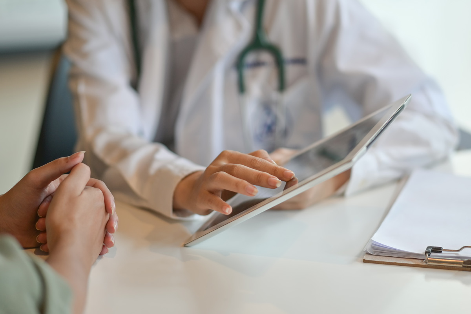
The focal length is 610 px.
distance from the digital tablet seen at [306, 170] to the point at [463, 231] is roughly 15.2 centimetres
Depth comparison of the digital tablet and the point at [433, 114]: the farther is the point at [433, 114].
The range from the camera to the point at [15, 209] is 52.8 centimetres.
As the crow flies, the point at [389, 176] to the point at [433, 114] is 14.1 centimetres.
